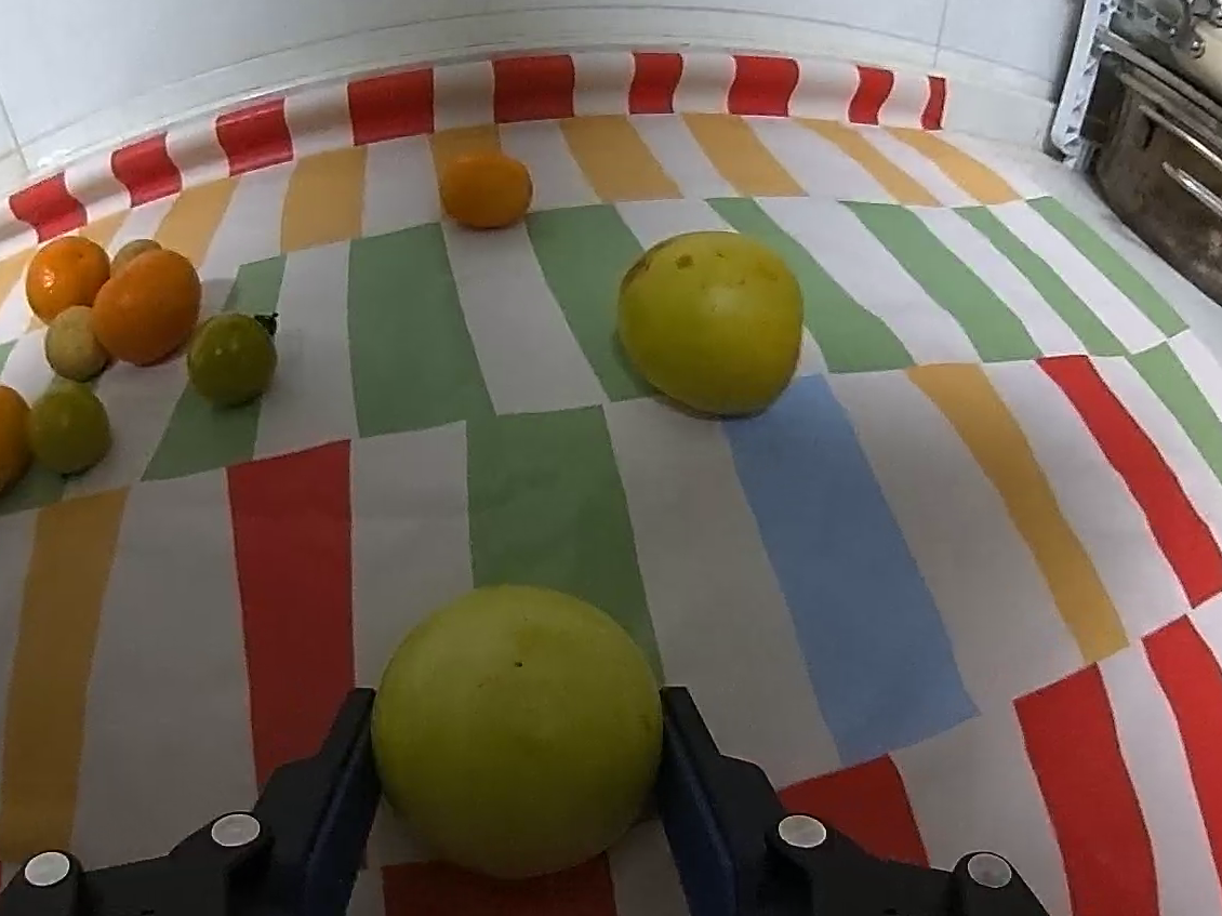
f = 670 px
the large yellow-green round fruit @ (x=516, y=708), width Answer: About 0.045 m.
Given the orange fruit @ (x=65, y=275) and the large yellow-green round fruit @ (x=516, y=708), return the one farther from the camera. Answer: The orange fruit.
How much distance separates the camera from the striped cloth @ (x=1014, y=587)? Answer: About 0.138 m.
